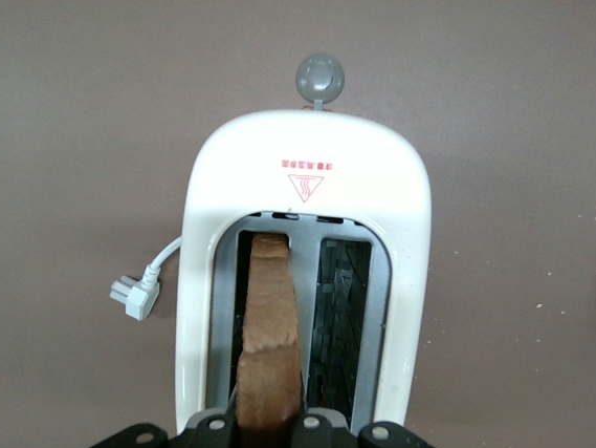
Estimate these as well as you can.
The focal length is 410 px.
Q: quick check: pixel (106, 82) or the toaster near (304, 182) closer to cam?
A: The toaster near (304, 182)
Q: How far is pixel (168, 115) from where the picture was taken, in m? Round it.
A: ~0.35 meters
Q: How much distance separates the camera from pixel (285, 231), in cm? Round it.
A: ~20 centimeters
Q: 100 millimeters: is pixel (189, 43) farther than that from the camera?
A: Yes
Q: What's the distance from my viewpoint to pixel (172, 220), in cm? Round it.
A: ~36 centimeters
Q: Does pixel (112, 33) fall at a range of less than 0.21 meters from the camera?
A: No
